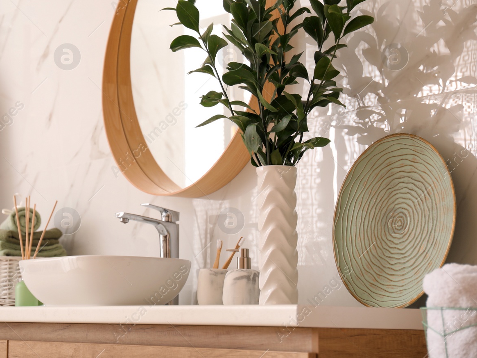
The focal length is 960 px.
Depth to the reed diffuser, please. (in feet)
7.5
Camera-to-decorative round plate @ (394,220) range, in feet?
6.1
Find the depth of the folded green towel @ (12,251). (in feet)
8.0
how far apart the reed diffuser @ (26,248) and the decorative round plate @ (394,220)
(in feet)
2.9
How much distance lies between the white ceramic vase @ (277,235) and the folded green towel @ (12,251), point to point, in feet?
2.8
Assess if the surface at (466,277) is at a larger distance from the camera than the surface at (16,124). Yes or no?
no
